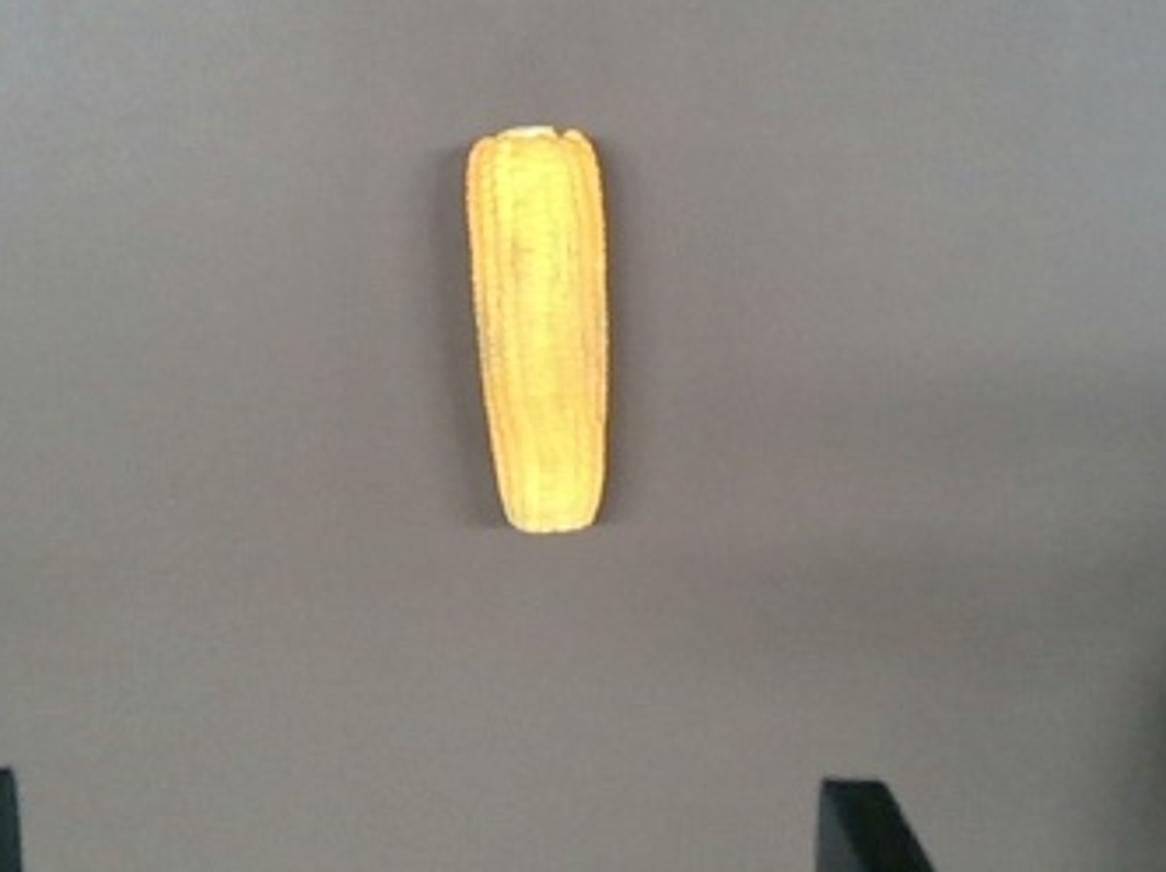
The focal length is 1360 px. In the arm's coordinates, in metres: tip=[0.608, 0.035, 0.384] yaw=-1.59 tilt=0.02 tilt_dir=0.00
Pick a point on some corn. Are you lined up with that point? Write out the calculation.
Corn: pixel (530, 180)
Where the gripper would land: (483, 380)
Error right in the picture ≈ 0.019 m
Error up in the picture ≈ 0.076 m
Picture right, in the arm's axes = (cos(yaw), sin(yaw)) = (cos(-1.59), sin(-1.59)) = (-0.019, -1.000)
Picture up, in the arm's axes = (-sin(yaw), cos(yaw)) = (1.000, -0.019)
Move = error right * picture right + error up * picture up = 0.019 * (-0.019, -1.000) + 0.076 * (1.000, -0.019) = (0.076, -0.020) m
Goal = tip + move = (0.608, 0.035) + (0.076, -0.020) = (0.684, 0.015) m
Length of the move = sqrt(0.076^2 + (-0.020)^2) = 0.079 m
Lined up (within 0.02 m)? 0.079 >= 0.02, so no
